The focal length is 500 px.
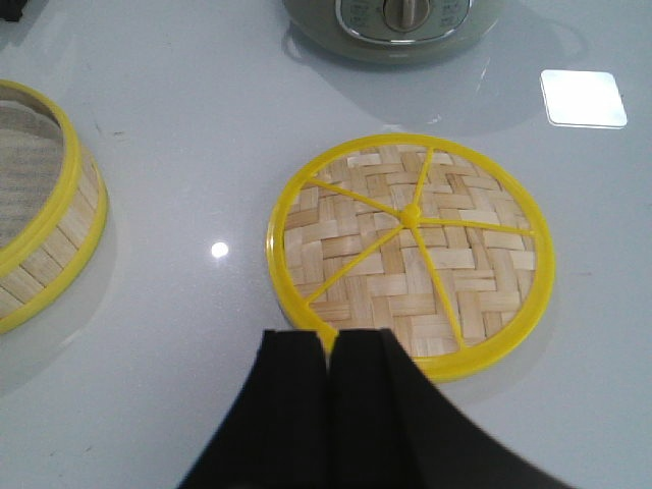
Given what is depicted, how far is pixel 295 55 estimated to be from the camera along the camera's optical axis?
1.808ft

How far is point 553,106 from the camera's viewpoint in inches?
19.86

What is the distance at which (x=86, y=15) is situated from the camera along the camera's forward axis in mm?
593

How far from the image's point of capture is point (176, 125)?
49.4cm

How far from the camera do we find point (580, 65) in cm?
53.8

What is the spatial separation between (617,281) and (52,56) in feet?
1.95

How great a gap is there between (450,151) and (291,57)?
21.6 centimetres

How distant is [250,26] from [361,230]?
12.79 inches

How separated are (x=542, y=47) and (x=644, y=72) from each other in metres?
0.11

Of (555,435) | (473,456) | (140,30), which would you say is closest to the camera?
(473,456)

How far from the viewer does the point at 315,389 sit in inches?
3.59

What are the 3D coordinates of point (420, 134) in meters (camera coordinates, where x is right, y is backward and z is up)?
(0.089, -0.460, 0.089)

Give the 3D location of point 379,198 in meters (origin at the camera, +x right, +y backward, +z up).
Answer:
(0.045, -0.399, 0.028)

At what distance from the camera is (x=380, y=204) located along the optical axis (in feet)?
1.29

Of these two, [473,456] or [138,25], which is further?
[138,25]

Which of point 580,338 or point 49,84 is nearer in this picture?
point 580,338

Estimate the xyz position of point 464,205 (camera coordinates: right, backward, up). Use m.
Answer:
(0.112, -0.397, 0.022)

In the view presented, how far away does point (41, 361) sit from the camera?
0.36m

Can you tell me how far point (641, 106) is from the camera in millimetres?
504

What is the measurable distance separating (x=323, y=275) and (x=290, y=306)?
0.03 meters

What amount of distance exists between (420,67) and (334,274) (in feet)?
0.93

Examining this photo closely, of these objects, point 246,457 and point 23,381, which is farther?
point 23,381

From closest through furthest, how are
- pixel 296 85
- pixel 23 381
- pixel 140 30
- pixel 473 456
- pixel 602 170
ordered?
pixel 473 456
pixel 23 381
pixel 602 170
pixel 296 85
pixel 140 30
